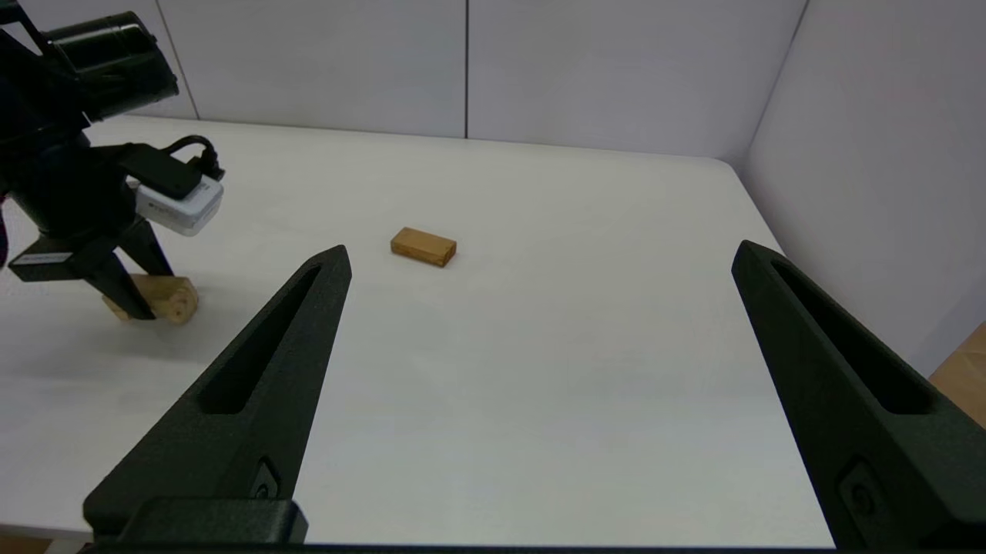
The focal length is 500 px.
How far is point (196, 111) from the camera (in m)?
0.691
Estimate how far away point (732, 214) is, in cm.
57.1
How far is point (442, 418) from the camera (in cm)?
34.5
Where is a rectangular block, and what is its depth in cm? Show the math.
Pixel: (419, 245)
Edges: (392, 237), (452, 255)
Span in pixels = √((452 - 392)² + (255 - 237)²) = 63 px
Physical span ≈ 6.2 cm
Depth = focal length × physical span / span in pixels = 500 × 6.2 / 63 = 49.2 cm
